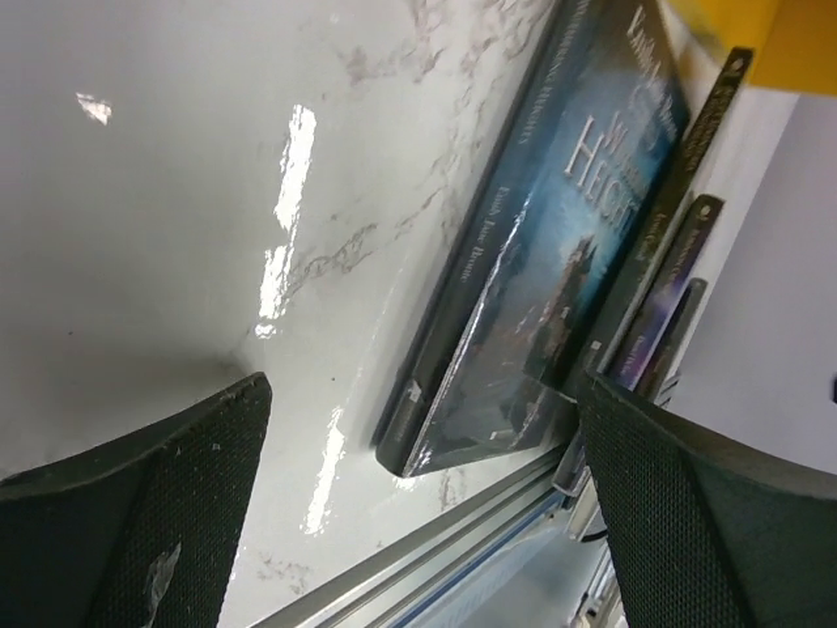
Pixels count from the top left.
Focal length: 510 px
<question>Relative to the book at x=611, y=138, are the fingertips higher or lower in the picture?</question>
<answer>lower</answer>
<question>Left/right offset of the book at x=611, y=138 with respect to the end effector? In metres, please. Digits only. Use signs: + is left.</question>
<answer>-0.082</answer>
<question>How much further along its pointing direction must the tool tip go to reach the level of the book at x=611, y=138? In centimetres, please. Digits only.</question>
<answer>11.8</answer>
